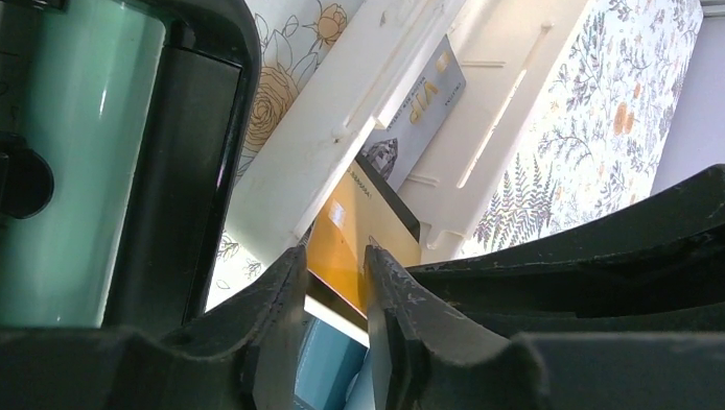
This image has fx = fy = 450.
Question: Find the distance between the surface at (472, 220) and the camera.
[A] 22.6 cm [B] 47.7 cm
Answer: [A] 22.6 cm

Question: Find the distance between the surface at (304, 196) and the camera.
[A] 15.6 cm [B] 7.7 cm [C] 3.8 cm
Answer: [A] 15.6 cm

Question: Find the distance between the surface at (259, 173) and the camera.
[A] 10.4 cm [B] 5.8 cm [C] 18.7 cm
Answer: [C] 18.7 cm

